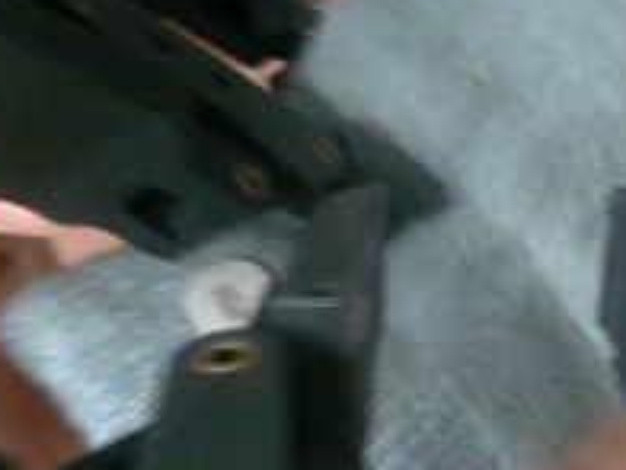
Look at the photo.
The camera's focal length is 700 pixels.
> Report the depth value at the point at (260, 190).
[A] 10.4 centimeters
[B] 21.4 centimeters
A
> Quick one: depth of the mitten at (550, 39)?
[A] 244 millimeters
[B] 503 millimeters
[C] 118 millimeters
C
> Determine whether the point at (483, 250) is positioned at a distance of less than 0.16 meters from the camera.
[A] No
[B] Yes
B
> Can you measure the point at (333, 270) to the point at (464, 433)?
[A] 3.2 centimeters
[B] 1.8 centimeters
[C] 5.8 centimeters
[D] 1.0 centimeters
C
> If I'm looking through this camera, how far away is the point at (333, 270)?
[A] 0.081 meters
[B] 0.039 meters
A
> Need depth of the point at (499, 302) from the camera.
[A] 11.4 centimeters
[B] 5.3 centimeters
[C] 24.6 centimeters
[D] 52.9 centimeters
A
